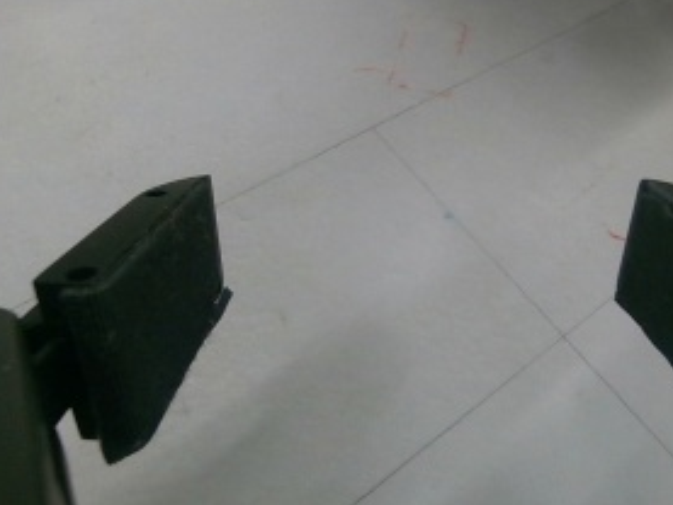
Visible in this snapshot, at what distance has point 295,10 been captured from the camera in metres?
0.213

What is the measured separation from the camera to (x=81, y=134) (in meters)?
0.180

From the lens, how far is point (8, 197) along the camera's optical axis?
16.8 cm

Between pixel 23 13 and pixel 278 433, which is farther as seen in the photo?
pixel 23 13

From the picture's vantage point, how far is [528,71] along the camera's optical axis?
0.198 metres

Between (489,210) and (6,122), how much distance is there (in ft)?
0.525

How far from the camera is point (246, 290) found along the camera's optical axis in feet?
0.500

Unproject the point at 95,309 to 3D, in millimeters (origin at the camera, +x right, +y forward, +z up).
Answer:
(-31, 71, -7)

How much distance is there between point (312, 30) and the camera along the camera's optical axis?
20.8 cm

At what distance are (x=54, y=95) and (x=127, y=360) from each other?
0.148 metres

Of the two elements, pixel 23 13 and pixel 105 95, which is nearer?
pixel 105 95

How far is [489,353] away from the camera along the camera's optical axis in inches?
5.60

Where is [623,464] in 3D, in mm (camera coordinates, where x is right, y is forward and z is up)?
(73, 127, -54)

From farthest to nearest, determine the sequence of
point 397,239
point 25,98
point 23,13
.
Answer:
point 23,13 > point 25,98 > point 397,239

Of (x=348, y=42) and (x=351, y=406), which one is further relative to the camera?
(x=348, y=42)

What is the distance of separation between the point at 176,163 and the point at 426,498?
0.408 feet

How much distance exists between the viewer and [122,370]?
2.94 inches

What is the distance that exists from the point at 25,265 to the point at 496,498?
0.464 ft

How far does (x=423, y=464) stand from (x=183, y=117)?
0.135 meters

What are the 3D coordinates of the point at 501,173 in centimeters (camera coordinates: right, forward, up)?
(5.6, 17.3, 2.7)

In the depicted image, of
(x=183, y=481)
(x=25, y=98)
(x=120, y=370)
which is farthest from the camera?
(x=25, y=98)

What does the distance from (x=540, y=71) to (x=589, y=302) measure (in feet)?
0.321

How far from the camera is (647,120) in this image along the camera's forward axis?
18.6cm
